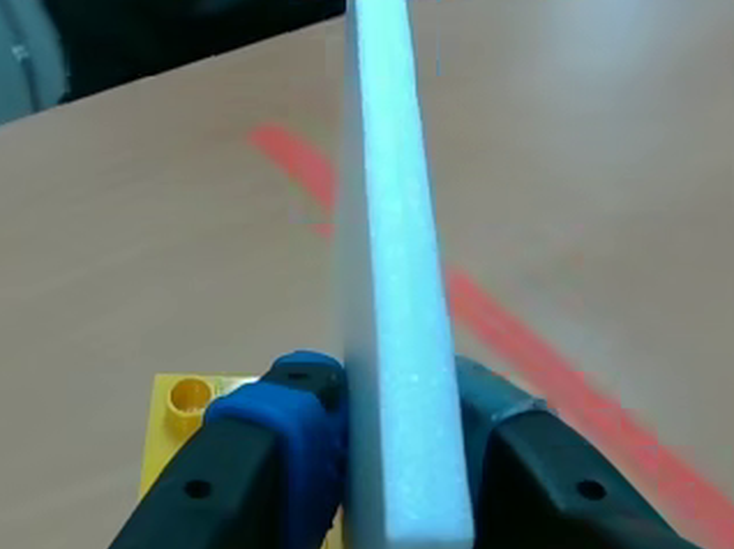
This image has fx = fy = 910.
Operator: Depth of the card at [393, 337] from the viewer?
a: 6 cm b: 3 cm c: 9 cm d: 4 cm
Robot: c
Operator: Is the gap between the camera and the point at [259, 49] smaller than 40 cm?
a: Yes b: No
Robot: b
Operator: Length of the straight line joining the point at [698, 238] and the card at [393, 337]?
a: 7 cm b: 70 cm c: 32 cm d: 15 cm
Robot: c
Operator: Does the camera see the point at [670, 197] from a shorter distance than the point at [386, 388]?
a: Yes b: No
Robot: b
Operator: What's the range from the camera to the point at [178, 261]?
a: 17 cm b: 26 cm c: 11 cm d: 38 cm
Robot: d
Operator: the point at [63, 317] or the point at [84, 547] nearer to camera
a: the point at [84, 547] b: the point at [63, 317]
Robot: a
